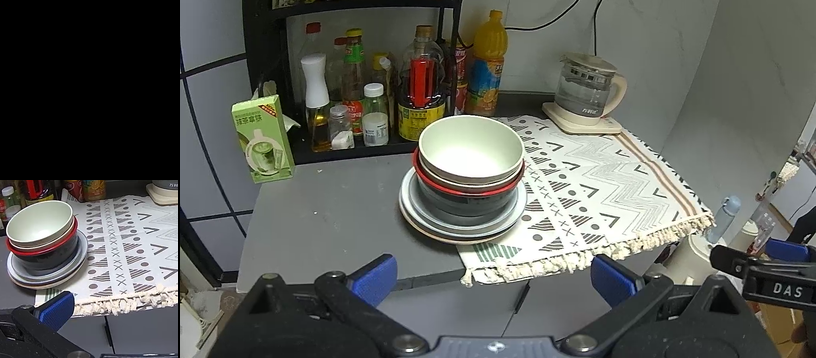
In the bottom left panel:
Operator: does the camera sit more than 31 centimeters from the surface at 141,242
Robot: yes
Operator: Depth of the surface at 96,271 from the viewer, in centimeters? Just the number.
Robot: 48.7
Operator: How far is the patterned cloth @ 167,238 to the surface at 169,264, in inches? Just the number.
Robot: 3.8
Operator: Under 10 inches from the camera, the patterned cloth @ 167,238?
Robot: no
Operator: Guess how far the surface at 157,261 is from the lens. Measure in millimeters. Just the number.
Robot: 482
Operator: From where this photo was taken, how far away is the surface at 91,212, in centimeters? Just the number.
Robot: 68.7
